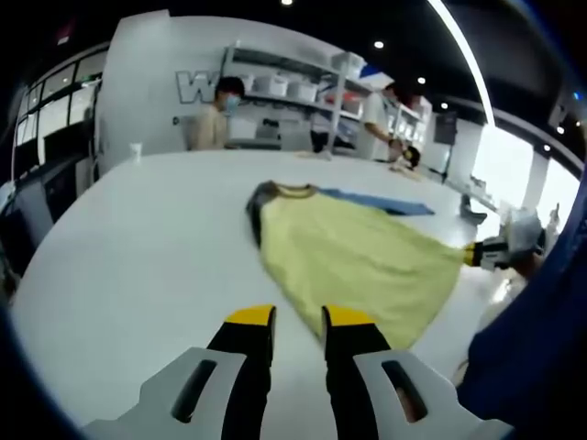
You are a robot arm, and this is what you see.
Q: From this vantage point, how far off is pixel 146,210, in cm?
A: 31.4 centimeters
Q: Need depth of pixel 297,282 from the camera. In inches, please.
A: 8.9 inches
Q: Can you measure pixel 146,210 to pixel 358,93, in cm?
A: 358.8 centimeters
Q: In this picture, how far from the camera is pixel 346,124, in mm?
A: 3169 millimeters
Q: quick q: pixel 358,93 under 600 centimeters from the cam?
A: yes
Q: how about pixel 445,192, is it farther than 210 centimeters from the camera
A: no
